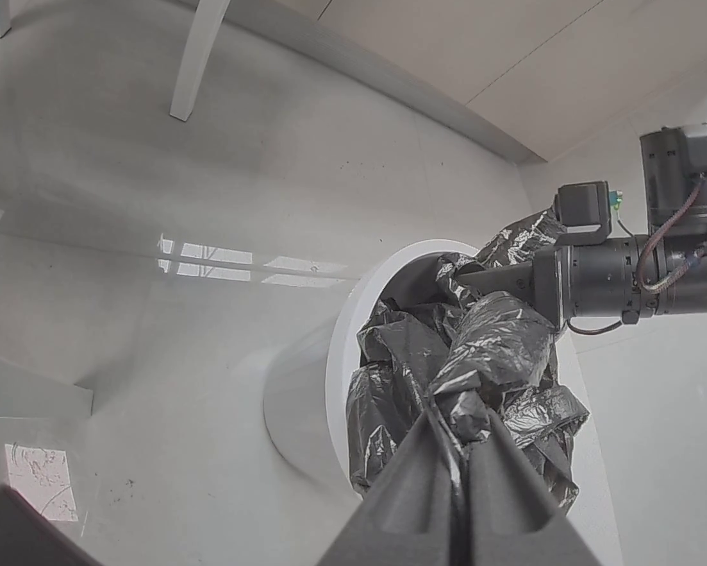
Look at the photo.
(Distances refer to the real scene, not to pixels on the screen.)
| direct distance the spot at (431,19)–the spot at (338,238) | 41.6 cm |
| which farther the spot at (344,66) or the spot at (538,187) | the spot at (538,187) |
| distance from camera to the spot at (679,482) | 50.1 cm |
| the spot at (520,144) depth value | 86.5 cm |
